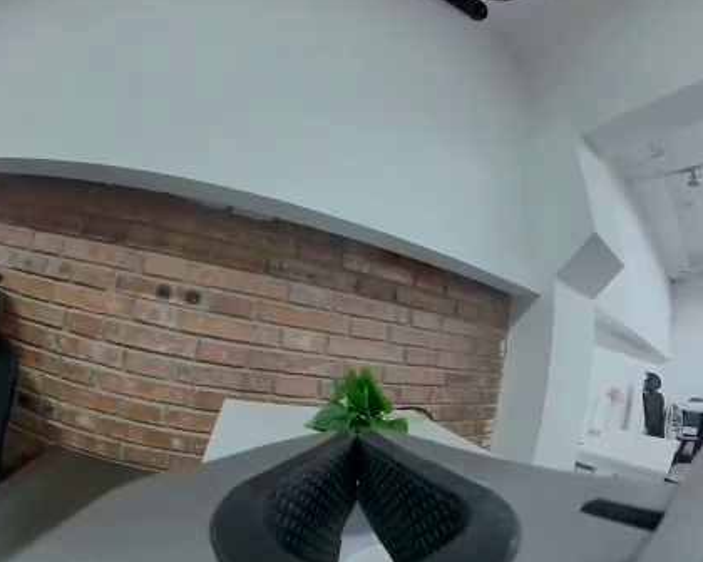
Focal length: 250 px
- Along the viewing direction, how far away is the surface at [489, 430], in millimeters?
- 762 mm
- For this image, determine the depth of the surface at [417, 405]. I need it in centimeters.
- 67.6 cm
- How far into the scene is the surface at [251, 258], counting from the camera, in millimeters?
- 583 mm
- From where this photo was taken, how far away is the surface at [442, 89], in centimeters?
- 76.2 cm
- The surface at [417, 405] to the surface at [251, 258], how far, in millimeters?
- 614 mm
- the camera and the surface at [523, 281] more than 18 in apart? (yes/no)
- Yes
